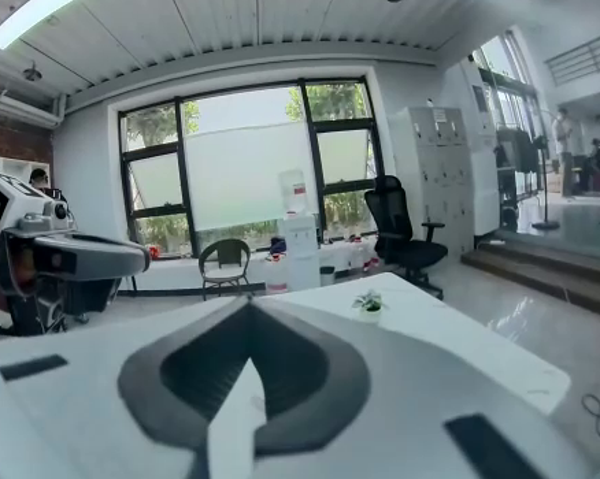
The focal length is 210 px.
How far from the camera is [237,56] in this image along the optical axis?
167.4 centimetres

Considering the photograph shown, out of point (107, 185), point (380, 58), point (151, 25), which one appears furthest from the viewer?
point (380, 58)

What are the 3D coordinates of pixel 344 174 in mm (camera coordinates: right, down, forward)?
(619, -853, 2707)

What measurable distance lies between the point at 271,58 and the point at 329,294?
2490mm

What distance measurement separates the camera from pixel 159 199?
7.458 feet

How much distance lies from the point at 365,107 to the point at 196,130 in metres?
2.356

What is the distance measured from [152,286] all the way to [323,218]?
2346 millimetres

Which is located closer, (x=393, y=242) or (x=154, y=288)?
(x=393, y=242)

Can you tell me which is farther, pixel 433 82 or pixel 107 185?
pixel 433 82

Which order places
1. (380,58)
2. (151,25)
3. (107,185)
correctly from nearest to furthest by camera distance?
(151,25) < (107,185) < (380,58)

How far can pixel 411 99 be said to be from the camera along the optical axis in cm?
231.4

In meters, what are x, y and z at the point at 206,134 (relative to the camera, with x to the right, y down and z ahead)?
(-1.157, -1.308, 2.180)

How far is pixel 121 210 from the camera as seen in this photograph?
2.011m

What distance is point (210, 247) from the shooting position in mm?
2102

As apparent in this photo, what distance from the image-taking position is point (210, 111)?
213.0 centimetres

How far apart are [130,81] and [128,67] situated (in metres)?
0.175

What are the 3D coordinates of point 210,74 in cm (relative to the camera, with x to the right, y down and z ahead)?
(-97.5, -190.1, 174.3)

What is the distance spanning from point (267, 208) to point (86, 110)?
287.8 cm

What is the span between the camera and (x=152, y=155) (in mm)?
2067

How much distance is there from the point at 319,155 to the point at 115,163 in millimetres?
2688

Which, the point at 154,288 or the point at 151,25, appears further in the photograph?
the point at 154,288

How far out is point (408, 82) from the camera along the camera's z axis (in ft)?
7.431

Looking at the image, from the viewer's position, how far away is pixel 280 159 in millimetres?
2443
